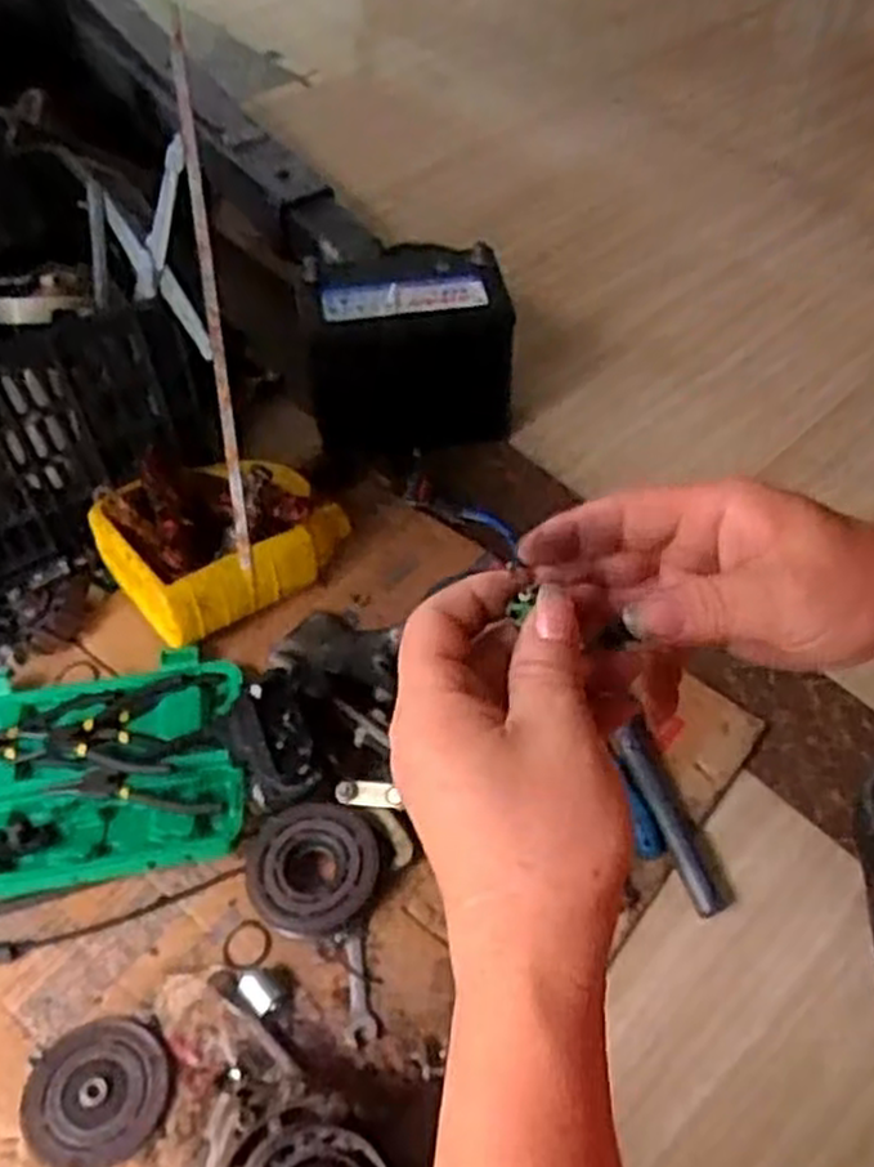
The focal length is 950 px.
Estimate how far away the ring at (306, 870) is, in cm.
82.1
